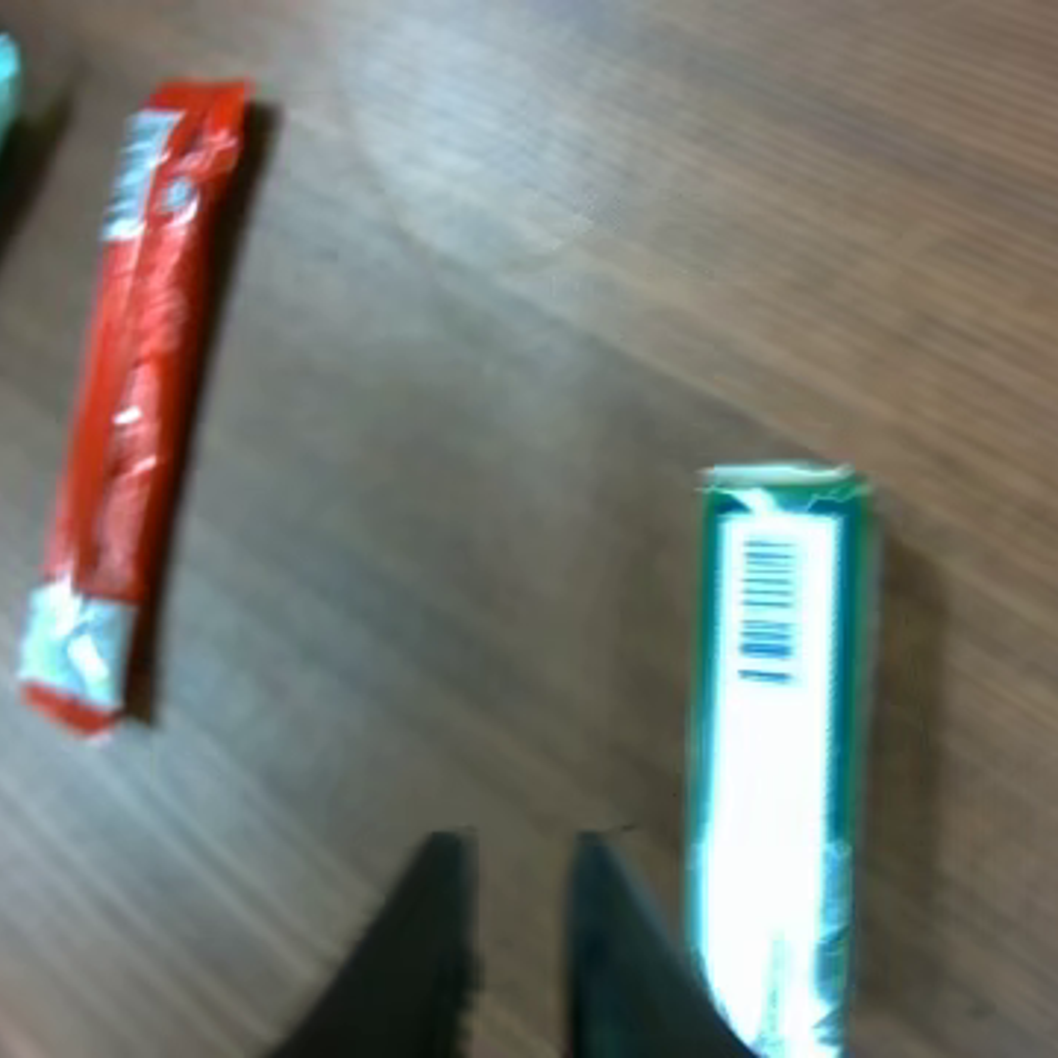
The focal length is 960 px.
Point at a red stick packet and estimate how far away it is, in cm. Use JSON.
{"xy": [92, 601], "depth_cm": 21.9}
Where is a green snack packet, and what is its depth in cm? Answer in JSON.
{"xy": [792, 553], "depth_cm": 14.3}
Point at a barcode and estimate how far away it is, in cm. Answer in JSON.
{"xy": [151, 127], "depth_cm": 22.1}
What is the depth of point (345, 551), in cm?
20.9
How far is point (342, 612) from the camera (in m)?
0.208
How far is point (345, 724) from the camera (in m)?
0.207
